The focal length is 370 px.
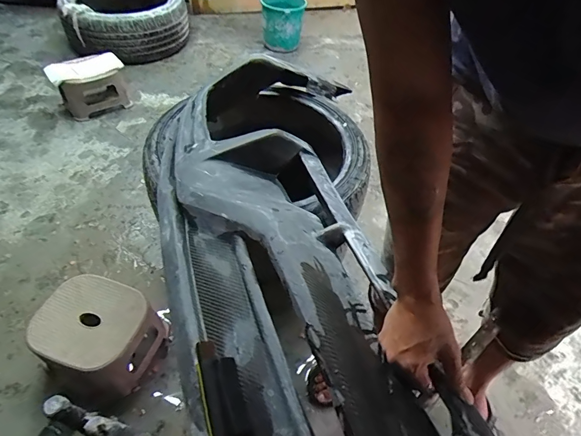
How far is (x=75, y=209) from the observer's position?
1.439 meters

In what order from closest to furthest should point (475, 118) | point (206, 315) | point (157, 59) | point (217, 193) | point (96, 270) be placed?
point (475, 118) < point (206, 315) < point (217, 193) < point (96, 270) < point (157, 59)

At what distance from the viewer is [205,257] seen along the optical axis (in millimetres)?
564

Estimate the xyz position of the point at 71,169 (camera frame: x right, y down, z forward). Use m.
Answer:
(-0.958, -0.212, 1.607)

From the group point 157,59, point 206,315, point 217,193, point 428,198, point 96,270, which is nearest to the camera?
point 428,198

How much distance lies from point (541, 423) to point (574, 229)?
0.831 m

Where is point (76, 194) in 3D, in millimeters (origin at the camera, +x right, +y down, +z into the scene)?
(-880, -95, 1513)

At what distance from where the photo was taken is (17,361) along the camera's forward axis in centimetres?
106.3

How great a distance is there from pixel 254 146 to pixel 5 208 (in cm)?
130.0

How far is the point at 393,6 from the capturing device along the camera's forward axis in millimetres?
304

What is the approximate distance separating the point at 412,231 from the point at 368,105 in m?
1.741

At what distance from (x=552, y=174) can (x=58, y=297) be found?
110.0cm

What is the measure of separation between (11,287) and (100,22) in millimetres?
1531

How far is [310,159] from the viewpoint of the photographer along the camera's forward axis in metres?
0.758

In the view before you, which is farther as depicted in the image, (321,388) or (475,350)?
(321,388)

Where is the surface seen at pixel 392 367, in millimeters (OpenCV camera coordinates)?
(124, 182, 449)

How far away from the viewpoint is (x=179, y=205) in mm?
635

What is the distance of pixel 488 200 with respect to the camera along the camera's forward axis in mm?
505

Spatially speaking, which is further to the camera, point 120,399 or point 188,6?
point 188,6

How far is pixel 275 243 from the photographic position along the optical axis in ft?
1.675

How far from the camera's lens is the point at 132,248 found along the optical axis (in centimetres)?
131.1

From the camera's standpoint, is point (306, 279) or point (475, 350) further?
point (475, 350)

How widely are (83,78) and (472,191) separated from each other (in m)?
1.921
